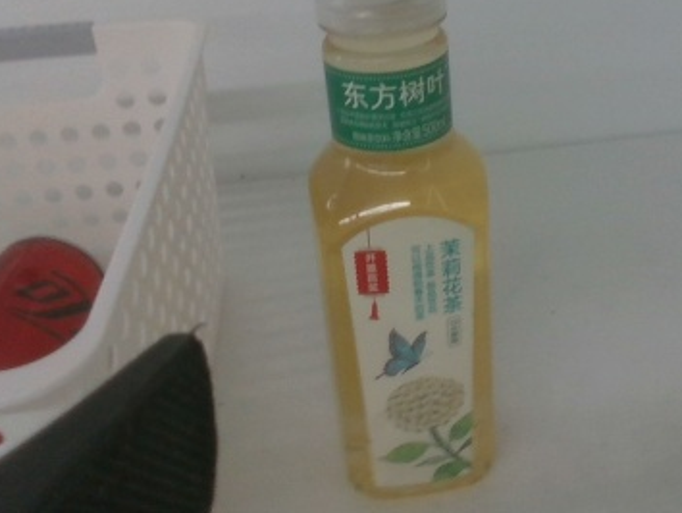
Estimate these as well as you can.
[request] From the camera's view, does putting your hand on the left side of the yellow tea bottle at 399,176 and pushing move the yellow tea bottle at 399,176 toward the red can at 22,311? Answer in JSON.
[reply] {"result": "no"}
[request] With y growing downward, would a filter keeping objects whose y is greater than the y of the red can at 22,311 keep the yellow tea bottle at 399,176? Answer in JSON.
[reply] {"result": "no"}
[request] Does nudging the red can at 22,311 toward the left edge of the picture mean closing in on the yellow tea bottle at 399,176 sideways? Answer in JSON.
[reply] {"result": "no"}
